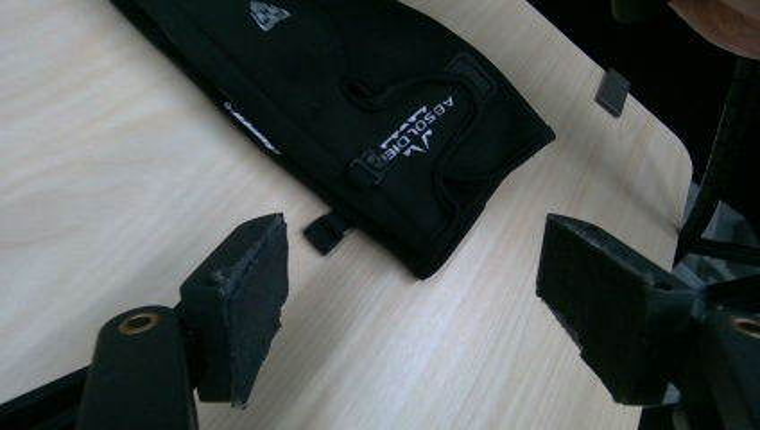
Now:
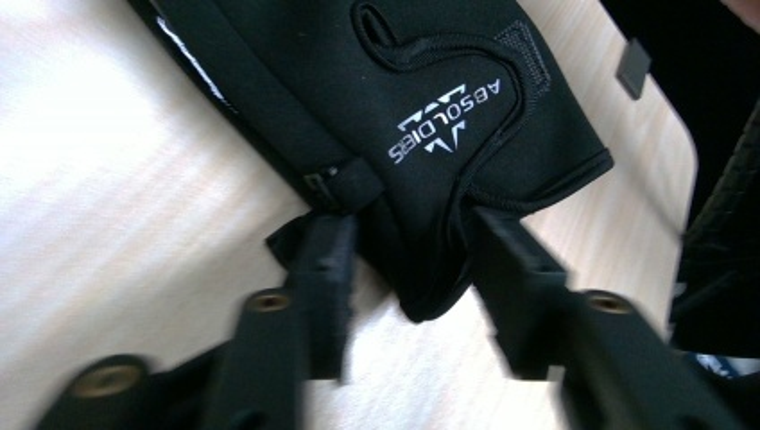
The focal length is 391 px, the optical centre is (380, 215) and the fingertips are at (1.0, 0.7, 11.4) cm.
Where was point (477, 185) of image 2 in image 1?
[450, 170]
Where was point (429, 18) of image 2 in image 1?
[393, 71]
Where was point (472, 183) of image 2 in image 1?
[446, 169]
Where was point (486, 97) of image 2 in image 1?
[444, 110]
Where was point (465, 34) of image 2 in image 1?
[420, 74]
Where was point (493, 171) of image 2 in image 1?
[461, 158]
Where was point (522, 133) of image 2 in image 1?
[479, 128]
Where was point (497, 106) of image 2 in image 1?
[454, 114]
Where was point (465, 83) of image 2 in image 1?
[425, 105]
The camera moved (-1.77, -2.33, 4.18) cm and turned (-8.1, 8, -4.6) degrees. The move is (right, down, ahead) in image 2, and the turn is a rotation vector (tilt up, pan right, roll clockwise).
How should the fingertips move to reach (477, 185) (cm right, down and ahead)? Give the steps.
In image 1: (450, 170)
Lens distortion: small
With the camera's turn undone = (450, 170) rotated by (8.1, -8, 4.6) degrees = (401, 118)
Parallax in x = 401 − 477 = -76 px
Pixels from centre = 401 − 380 = 21 px
Depth = (focal length × move right − pixels from centre × move ahead) ÷ parallax = (391 × (-1.77) − 21 × 4.18) ÷ (-76) = (-692.07 − 87.78) ÷ (-76) = -779.85 ÷ (-76) = 10.3 cm
Right of the camera = (x − centre x) × depth ÷ focal length = (477 − 380) × 10.3 ÷ 391 = 2.6 cm
Down from the camera = (y − centre y) × depth ÷ focal length = (185 − 215) × 10.3 ÷ 391 = -0.8 cm
From the fingertips = (right, down, depth) − fingertips = (2.6, -0.8, 10.3) − (1.0, 0.7, 11.4) = (1.6, -1.5, -1.1) cm
Would the fingertips close on that exact spot? maybe
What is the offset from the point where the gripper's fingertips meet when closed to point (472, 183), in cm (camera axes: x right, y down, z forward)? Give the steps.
In image 1: (446, 169)
Lens distortion: small
With the camera's turn undone = (446, 169) rotated by (8.1, -8, 4.6) degrees = (397, 116)
Parallax in x = 397 − 472 = -75 px
Pixels from centre = 397 − 380 = 17 px
Depth = (focal length × move right − pixels from centre × move ahead) ÷ parallax = (391 × (-1.77) − 17 × 4.18) ÷ (-75) = (-692.07 − 71.06) ÷ (-75) = -763.13 ÷ (-75) = 10.2 cm
Right of the camera = (x − centre x) × depth ÷ focal length = (472 − 380) × 10.2 ÷ 391 = 2.4 cm
Down from the camera = (y − centre y) × depth ÷ focal length = (183 − 215) × 10.2 ÷ 391 = -0.8 cm
From the fingertips = (right, down, depth) − fingertips = (2.4, -0.8, 10.2) − (1.0, 0.7, 11.4) = (1.4, -1.5, -1.2) cm
Would the fingertips close on that exact spot? no
